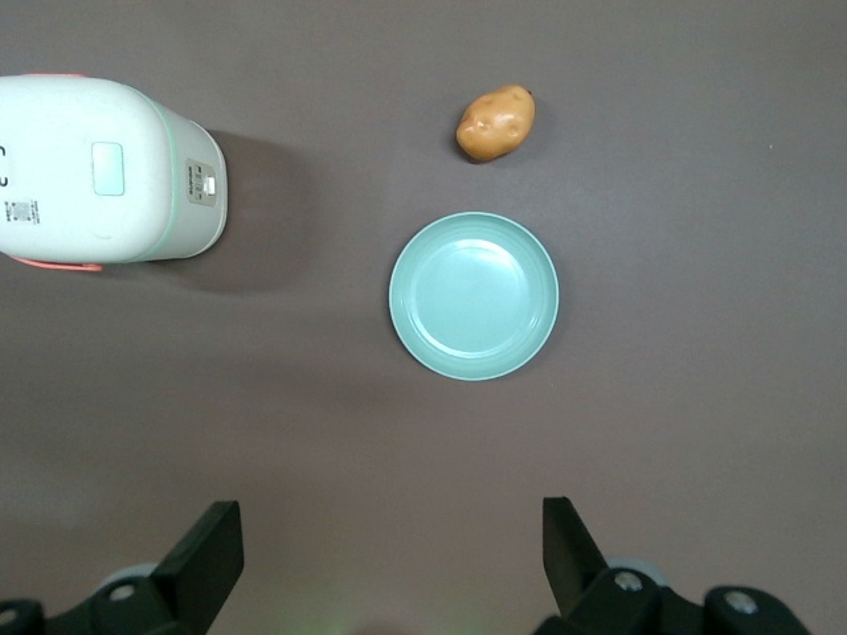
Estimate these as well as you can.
Query: Hey, how wide's the mint-green plate seen at (475, 295), in cm? Return JSON.
Result: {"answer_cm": 20.1}
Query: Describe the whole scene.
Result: A round mint-green plate sits near the middle of a plain grey-brown surface, with a potato just above it. A rounded white appliance with reddish side handles is partly in view at the left edge. Two black gripper fingers reach in from the bottom corners.
Query: How wide is the potato seen at (498, 123), for grasping purposes, in cm? Return JSON.
Result: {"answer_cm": 9.1}
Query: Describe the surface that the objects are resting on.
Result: A plain, smooth grey-brown surface
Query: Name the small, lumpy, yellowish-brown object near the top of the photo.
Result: A potato
